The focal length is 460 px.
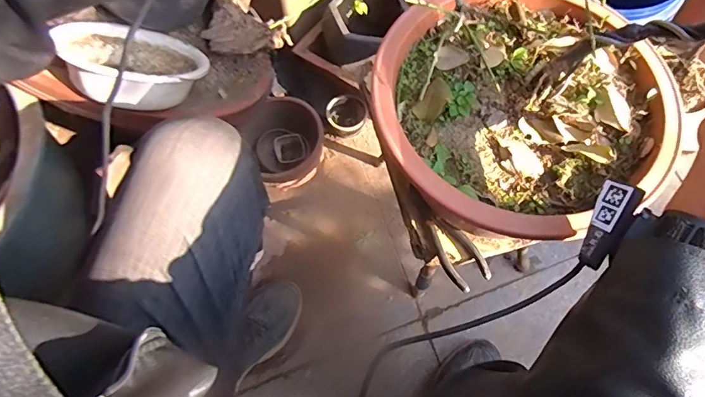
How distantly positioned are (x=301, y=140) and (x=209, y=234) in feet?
1.502

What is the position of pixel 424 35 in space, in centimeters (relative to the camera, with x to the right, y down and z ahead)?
(8.1, -18.3, 50.0)

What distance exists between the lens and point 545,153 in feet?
1.461

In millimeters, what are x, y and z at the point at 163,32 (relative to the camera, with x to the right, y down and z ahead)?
(-316, -283, 809)

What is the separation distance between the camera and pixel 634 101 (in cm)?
45.1

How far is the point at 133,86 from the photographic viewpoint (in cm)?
67.6

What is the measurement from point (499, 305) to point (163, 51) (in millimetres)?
746

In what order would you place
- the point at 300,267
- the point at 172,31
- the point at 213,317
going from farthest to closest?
the point at 300,267 > the point at 172,31 > the point at 213,317

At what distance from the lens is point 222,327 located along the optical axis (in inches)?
21.41

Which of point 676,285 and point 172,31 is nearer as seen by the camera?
point 676,285

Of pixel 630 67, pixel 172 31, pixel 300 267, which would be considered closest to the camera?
pixel 630 67

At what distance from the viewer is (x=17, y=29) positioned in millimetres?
294

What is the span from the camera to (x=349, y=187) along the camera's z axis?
38.59 inches

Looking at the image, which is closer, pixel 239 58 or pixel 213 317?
pixel 213 317

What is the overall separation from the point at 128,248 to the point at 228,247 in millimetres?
96

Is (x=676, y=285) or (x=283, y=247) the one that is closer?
(x=676, y=285)

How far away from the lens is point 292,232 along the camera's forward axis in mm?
952

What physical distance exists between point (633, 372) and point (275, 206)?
78.1cm

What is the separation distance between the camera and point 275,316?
0.842 meters

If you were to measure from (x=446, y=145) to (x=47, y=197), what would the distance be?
0.614 metres

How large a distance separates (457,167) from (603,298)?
18.3cm

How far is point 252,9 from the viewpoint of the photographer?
88.1 cm

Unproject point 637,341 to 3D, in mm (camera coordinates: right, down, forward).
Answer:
(175, 88, 269)
